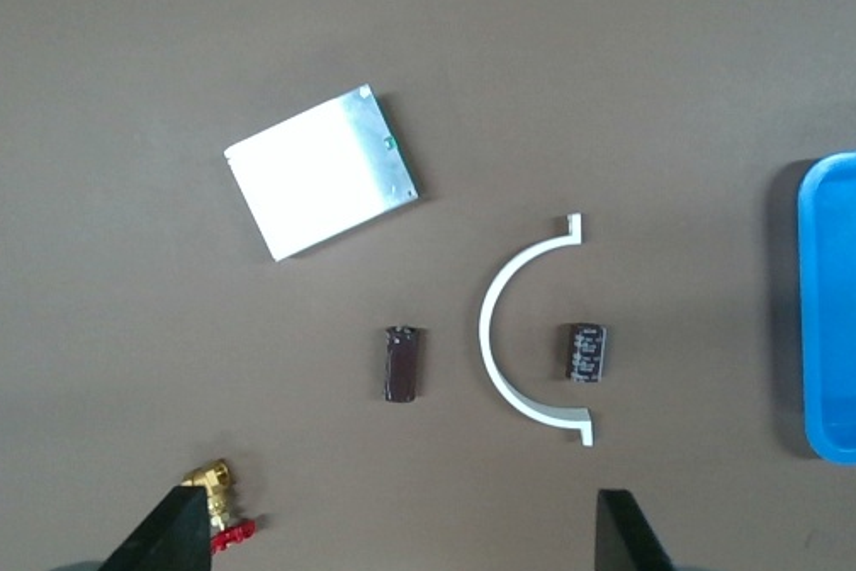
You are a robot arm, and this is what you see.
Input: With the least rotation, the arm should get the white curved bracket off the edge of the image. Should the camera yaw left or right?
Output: left
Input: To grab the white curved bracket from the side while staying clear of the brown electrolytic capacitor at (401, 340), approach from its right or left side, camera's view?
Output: right
